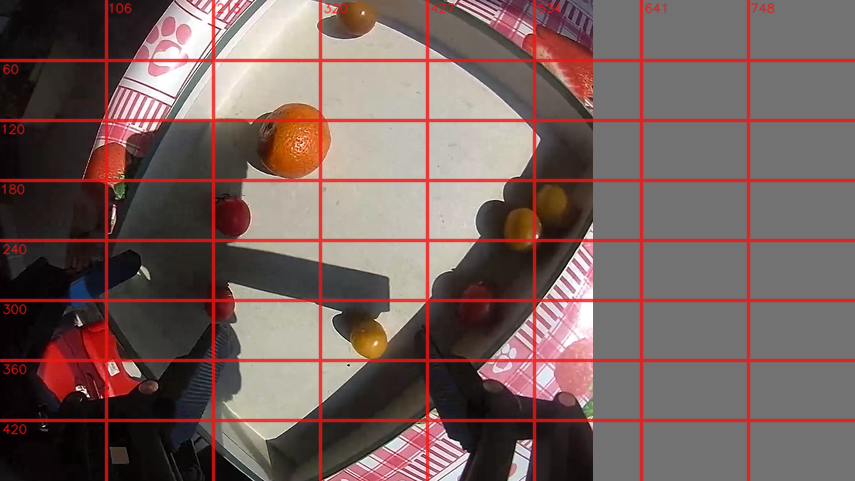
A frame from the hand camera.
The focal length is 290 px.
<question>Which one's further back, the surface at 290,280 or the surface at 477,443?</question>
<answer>the surface at 290,280</answer>
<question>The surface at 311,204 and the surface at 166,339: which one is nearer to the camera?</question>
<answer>the surface at 311,204</answer>
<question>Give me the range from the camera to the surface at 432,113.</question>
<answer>~12.8 cm</answer>
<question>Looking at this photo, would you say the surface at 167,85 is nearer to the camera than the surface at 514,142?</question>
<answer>no</answer>
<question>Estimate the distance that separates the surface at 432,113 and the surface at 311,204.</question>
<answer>~8.3 cm</answer>
